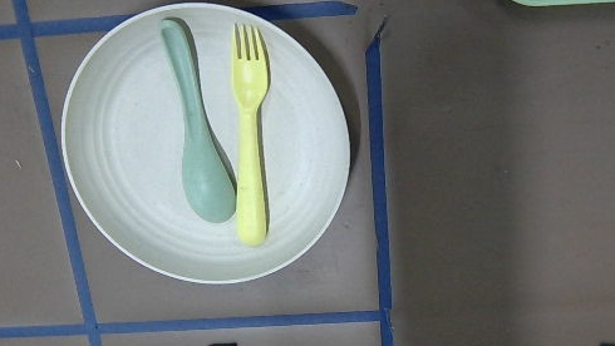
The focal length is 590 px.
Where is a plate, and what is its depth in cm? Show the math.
Position in the image: (123, 119)
Opposite edges: (63, 143), (348, 143)
Span in pixels = 348 - 63 = 285 px
True span ~ 20.0 cm
Distance = focal length * true span / span in pixels = 590 * 20.0 / 285 = 41.4 cm
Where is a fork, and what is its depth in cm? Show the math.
Position in the image: (249, 53)
Opposite edges: (250, 25), (250, 245)
Span in pixels = 245 - 25 = 220 px
True span ~ 16.1 cm
Distance = focal length * true span / span in pixels = 590 * 16.1 / 220 = 43.2 cm
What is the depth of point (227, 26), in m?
0.399
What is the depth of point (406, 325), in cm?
47.6
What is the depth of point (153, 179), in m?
0.443
